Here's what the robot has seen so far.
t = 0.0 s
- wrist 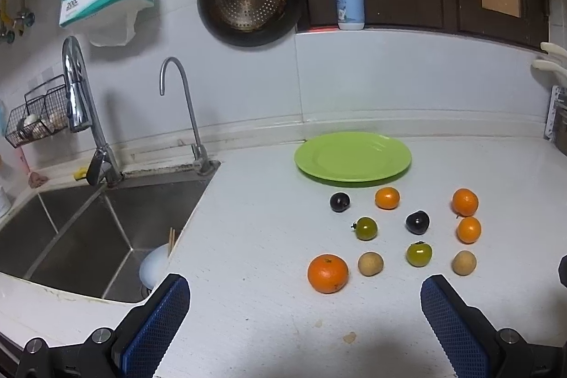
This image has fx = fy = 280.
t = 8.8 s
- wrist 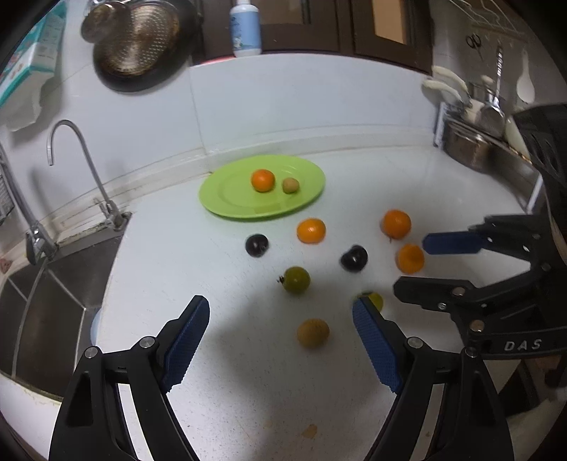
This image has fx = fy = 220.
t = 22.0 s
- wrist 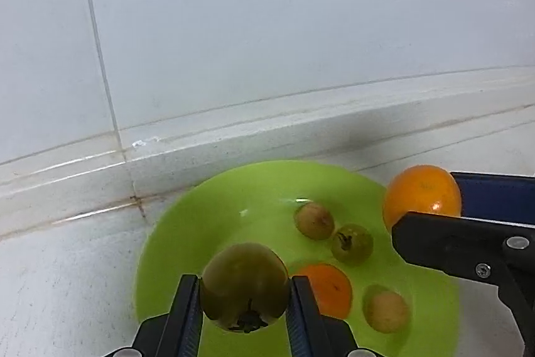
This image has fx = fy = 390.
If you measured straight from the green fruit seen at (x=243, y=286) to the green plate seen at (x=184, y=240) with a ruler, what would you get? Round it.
17 centimeters.
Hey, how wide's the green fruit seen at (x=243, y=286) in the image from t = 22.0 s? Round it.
3 centimeters.
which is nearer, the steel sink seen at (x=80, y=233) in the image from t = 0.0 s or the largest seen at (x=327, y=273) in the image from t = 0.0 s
The largest.
